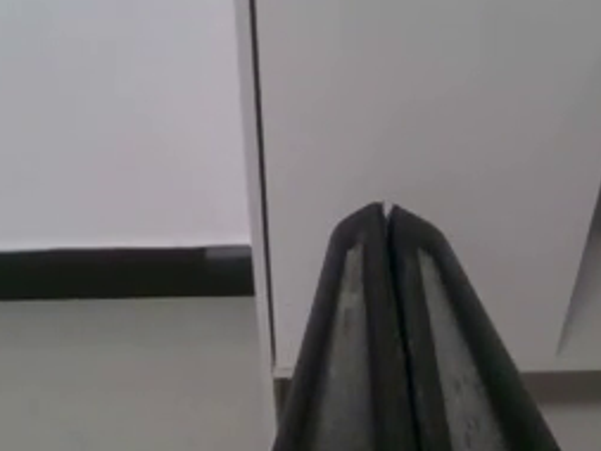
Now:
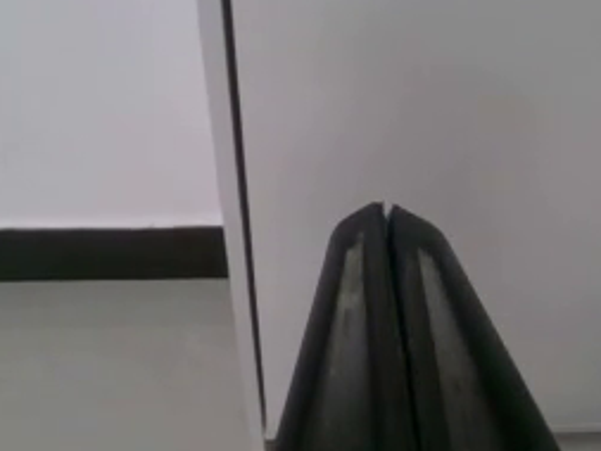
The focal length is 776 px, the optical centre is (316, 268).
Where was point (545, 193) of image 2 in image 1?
[473, 140]
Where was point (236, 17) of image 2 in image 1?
[265, 12]
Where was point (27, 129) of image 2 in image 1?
[85, 160]
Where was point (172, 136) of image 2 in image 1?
[200, 164]
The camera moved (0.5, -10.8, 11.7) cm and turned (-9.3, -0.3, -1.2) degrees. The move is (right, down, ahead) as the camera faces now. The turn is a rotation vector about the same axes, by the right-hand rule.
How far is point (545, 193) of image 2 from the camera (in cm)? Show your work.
In image 1: (473, 140)
Lens distortion: small
Without the rotation = (473, 140) rotated by (9.3, 0.3, 1.2) degrees = (488, 9)
Disparity in y = 9 - 193 = -184 px
Pixels from centre = 9 - 268 = -259 px
Depth = (focal length · move down - pixels from centre · move ahead) / disparity = (776 · (-10.8) - (-259) · 11.7) / (-184) = (-8380.8 - (-3030.3)) / (-184) = -5350.5 / (-184) = 29.1 cm
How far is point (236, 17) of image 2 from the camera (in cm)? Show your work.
In image 1: (265, 12)
Lens distortion: small
Without the rotation = (265, 12) rotated by (9.3, 0.3, 1.2) degrees = (273, -138)
Disparity in y = -138 - 17 = -155 px
Pixels from centre = -138 - 268 = -406 px
Depth = (focal length · move down - pixels from centre · move ahead) / disparity = (776 · (-10.8) - (-406) · 11.7) / (-155) = (-8380.8 - (-4750.2)) / (-155) = -3630.6 / (-155) = 23.4 cm
